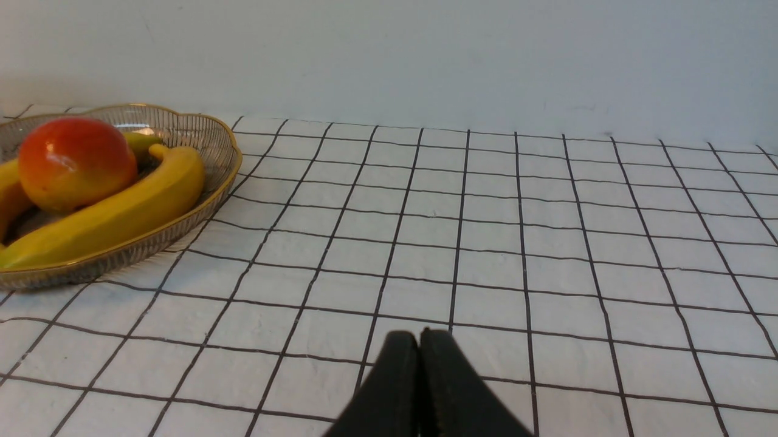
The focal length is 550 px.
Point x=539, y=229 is 0mm above the tabletop.
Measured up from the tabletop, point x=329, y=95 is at 29mm.
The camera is 253mm above the tabletop.
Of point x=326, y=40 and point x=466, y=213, point x=466, y=213 is lower.
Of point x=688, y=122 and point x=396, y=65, point x=396, y=65 is higher.
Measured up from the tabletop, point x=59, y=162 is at 60mm.
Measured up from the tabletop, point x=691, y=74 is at 72mm.
